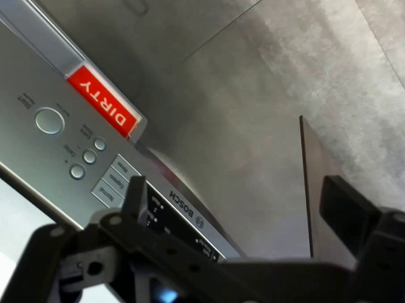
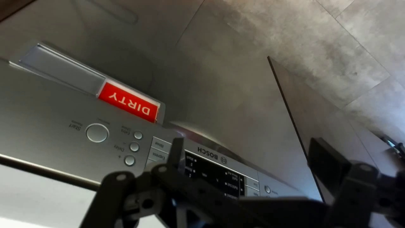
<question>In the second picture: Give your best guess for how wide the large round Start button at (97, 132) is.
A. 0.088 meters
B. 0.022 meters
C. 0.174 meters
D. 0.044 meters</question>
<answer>B. 0.022 meters</answer>
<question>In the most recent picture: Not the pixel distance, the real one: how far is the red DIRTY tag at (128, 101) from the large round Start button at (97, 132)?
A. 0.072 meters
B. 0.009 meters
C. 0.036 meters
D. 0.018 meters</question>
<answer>A. 0.072 meters</answer>
